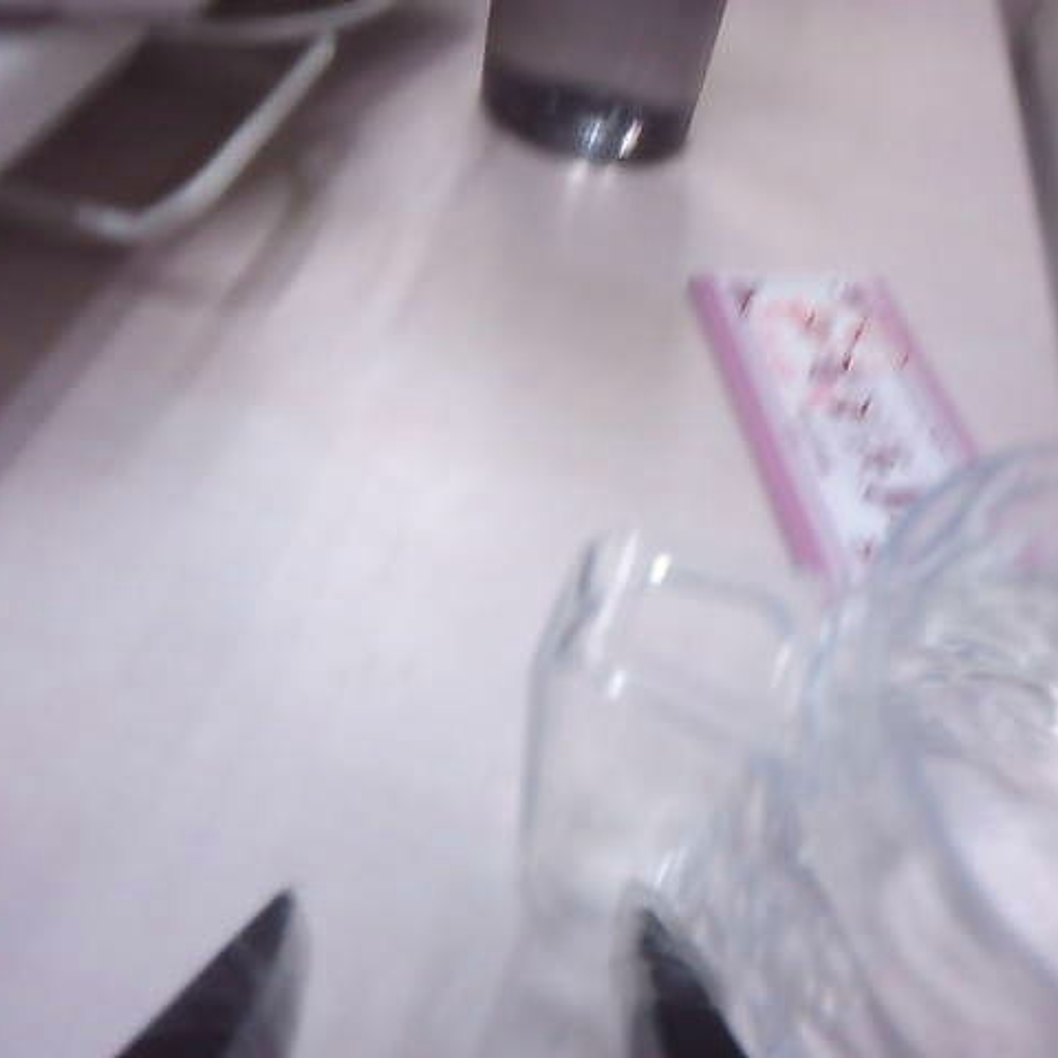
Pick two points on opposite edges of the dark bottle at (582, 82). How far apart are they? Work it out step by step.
Actual size ~ 6.9 cm
Opposite edges: (483, 82), (704, 82)
Size in pixels = 704 - 483 = 221 px
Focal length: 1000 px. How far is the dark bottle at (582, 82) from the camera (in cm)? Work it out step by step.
Depth = focal length * actual size / size in pixels = 1000 * 6.9 / 221 = 31.2 cm
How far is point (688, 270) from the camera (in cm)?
28.7
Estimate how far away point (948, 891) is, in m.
0.178
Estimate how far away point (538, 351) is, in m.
0.253
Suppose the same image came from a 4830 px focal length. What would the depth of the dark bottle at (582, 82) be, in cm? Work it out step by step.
Depth = focal length * actual size / size in pixels = 4830 * 6.9 / 221 = 150.8 cm
